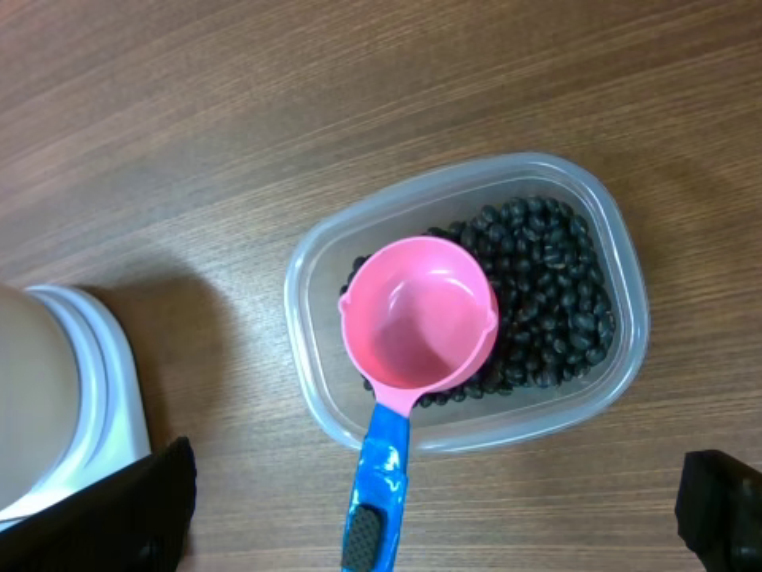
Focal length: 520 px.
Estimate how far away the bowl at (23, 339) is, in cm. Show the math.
Real span ≈ 12.6 cm
Opposite edges: (11, 288), (11, 502)
Span in the image = 502 − 288 = 214 px
Depth = focal length × real span ÷ span in the image = 520 × 12.6 ÷ 214 = 30.6 cm
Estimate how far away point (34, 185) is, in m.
0.410
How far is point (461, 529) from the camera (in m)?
0.298
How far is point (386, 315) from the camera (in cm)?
26.4
